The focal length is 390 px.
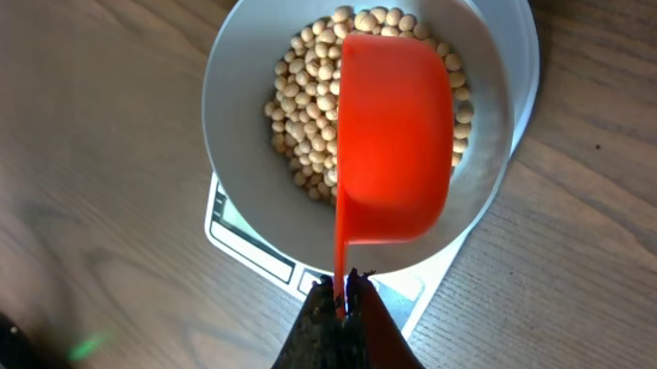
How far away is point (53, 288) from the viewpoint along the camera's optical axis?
0.40 m

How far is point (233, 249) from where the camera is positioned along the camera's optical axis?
26.6 cm

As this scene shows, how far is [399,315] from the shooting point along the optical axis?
0.729 ft

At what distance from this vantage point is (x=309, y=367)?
0.06 m

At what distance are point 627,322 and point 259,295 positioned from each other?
0.22 metres

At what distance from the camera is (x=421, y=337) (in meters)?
0.24

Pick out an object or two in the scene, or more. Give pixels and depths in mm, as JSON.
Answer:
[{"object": "orange scoop", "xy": [395, 138], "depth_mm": 100}]

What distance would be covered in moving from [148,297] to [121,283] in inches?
1.25

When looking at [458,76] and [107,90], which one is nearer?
[458,76]

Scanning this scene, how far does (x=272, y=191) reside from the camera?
0.602 ft

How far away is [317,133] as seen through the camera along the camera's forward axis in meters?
0.18

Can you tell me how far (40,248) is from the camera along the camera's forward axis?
15.31 inches

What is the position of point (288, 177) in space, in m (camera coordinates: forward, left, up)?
(0.192, 0.020, 0.003)

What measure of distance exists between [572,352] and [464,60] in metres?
0.17

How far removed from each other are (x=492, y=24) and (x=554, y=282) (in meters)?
0.14

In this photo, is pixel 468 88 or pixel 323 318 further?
pixel 468 88

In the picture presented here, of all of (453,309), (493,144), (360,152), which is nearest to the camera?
(360,152)

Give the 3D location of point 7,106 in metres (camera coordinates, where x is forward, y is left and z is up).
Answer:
(0.355, 0.296, 0.073)
